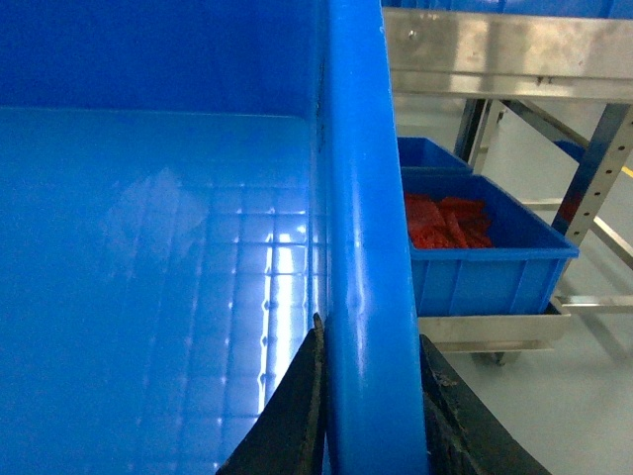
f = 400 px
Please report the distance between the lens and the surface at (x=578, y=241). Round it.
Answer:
0.87 metres
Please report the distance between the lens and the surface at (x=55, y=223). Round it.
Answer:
0.24 metres
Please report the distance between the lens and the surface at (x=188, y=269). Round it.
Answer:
0.24 metres
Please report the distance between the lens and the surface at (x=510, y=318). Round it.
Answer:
0.90 metres
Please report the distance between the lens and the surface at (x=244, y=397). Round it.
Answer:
0.21 metres
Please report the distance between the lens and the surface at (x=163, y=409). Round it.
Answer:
0.21 metres
